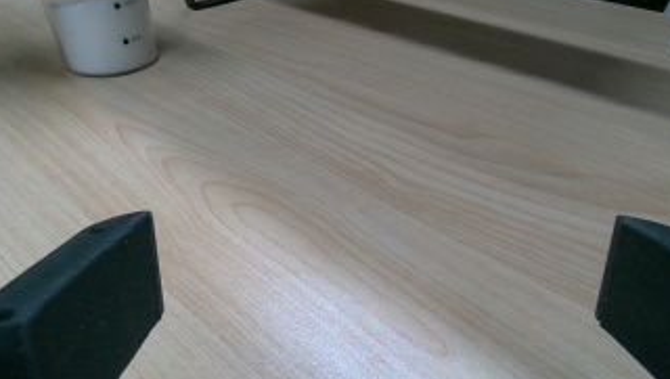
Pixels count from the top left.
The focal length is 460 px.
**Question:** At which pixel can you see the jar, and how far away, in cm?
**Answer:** column 97, row 7, 15.2 cm

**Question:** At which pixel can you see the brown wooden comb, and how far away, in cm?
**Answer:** not in the image

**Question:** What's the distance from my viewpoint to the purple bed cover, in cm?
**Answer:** not visible

